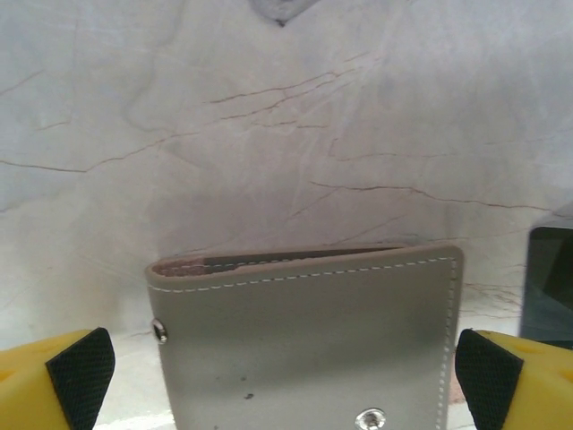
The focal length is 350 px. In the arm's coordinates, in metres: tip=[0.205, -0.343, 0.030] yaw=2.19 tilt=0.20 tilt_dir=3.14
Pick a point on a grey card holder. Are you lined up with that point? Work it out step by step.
Grey card holder: at (304, 340)
Going straight down, the gripper lands at: (284, 347)
Gap right in the picture ≈ 0.005 m
Gap up in the picture ≈ 0.002 m
Picture right, in the arm's axes = (cos(yaw), sin(yaw)) = (cos(2.19), sin(2.19)) = (-0.580, 0.814)
Picture up, in the arm's axes = (-sin(yaw), cos(yaw)) = (-0.814, -0.580)
Move = gap right × picture right + gap up × picture up = 0.005 × (-0.580, 0.814) + 0.002 × (-0.814, -0.580) = (-0.005, 0.003) m
Goal = tip + move = (0.205, -0.343) + (-0.005, 0.003) = (0.200, -0.340) m
Length of the move = √((-0.005)² + 0.003²) = 0.006 m
Lined up (within 0.02 m)? 0.006 < 0.02, so yes
